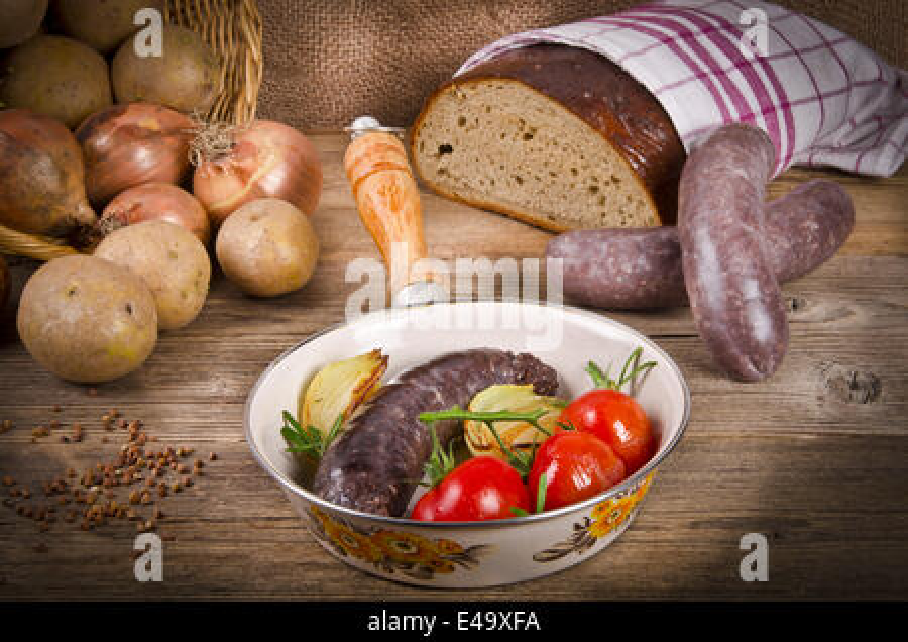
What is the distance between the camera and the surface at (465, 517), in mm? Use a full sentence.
From the lens, the surface at (465, 517) is about 504mm away.
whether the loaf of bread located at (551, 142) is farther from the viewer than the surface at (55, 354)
yes
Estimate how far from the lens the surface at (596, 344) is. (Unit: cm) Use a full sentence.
The estimated depth of the surface at (596, 344) from the camera is 60.5cm.
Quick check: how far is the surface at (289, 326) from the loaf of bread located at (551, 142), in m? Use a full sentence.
A straight line from the surface at (289, 326) to the loaf of bread located at (551, 142) would be 0.188m long.
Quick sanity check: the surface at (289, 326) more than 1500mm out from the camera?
no
